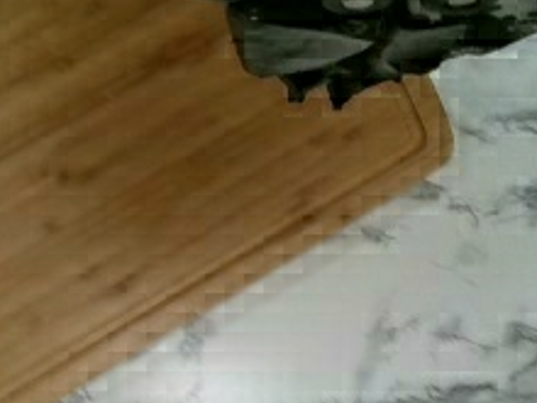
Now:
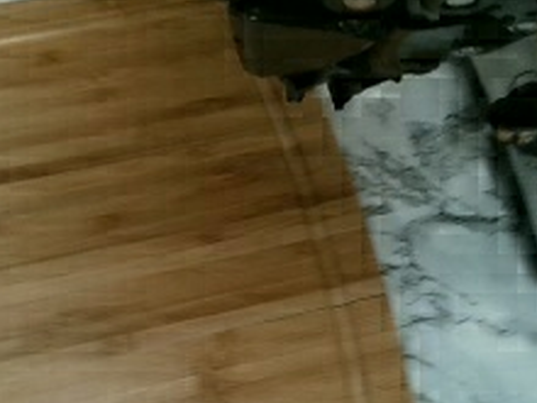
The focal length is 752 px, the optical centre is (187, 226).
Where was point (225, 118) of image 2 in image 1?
out of view
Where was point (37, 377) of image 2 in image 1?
[158, 86]
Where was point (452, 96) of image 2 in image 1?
out of view
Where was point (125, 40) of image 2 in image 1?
out of view
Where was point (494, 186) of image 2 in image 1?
out of view
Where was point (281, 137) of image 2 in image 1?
out of view
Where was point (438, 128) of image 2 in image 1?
out of view
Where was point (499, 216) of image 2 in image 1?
out of view
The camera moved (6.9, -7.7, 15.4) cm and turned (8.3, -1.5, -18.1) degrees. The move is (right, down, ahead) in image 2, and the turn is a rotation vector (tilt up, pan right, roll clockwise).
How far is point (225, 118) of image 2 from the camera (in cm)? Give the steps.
In image 1: out of view, so can't triangulate
Depth: about 33.1 cm
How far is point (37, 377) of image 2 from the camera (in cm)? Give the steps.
In image 1: (158, 86)
Lens distortion: small
With the camera's turn undone = (158, 86) rotated by (-8.3, 1.5, 18.1) degrees = (205, 196)
Parallax in y = 196 - 377 = -181 px
Pixels from centre = 196 - 226 = -30 px
Depth = (focal length * move down - pixels from centre * move ahead) / parallax = (752 * (-7.7) - (-30) * 15.4) / (-181) = (-5790.4 - (-462)) / (-181) = -5328.4 / (-181) = 29.4 cm
